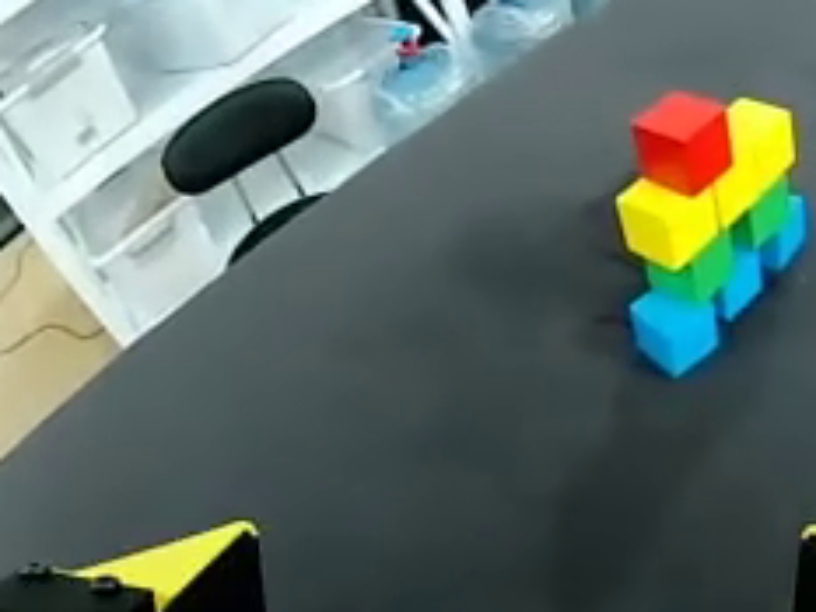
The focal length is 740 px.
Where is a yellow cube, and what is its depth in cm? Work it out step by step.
Position in the image: (674, 225)
Edges: (617, 215), (713, 236)
Size in the image = sqrt((713 - 617)**2 + (236 - 215)**2) = 98 px
Real size ~ 4.3 cm
Depth = focal length * real size / size in the image = 740 * 4.3 / 98 = 32.5 cm
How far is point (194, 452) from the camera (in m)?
0.41
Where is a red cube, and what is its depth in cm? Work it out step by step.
Position in the image: (681, 131)
Edges: (635, 143), (730, 143)
Size in the image = 730 - 635 = 95 px
Real size ~ 4.0 cm
Depth = focal length * real size / size in the image = 740 * 4.0 / 95 = 31.2 cm
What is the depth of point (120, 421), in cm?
44.6
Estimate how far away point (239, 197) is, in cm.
166.8
